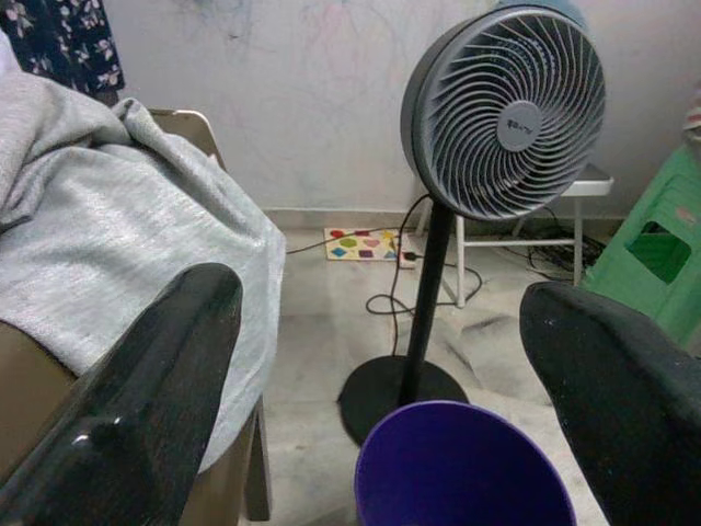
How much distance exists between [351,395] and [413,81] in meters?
0.701

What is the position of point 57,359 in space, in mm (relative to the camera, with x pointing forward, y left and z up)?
(158, 108, -36)

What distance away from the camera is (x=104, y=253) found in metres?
0.181

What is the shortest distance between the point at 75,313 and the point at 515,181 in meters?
0.556

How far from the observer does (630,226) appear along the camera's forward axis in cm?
123.1

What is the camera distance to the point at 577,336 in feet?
0.264

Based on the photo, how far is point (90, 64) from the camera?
39.81 inches

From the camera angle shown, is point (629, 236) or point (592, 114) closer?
point (592, 114)

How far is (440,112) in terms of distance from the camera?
540 mm

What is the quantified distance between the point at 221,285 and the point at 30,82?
19.5 cm

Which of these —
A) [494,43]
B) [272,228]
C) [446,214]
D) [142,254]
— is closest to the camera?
[142,254]

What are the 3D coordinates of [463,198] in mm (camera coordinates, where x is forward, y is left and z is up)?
(593, -146, 83)

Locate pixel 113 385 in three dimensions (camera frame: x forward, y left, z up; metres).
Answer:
(0.058, 0.032, -0.016)

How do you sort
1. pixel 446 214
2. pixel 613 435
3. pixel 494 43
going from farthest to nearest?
pixel 446 214 > pixel 494 43 > pixel 613 435

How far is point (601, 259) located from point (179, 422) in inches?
57.24

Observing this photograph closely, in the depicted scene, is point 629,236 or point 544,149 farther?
point 629,236

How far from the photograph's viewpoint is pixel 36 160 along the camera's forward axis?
0.194m

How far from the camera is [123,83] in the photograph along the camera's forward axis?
110.7 centimetres

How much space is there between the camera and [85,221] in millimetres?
185

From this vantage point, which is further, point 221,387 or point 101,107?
point 101,107

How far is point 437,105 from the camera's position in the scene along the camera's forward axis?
535 millimetres

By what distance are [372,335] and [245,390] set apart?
97.8 cm

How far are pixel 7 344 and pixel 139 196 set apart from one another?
0.084 m
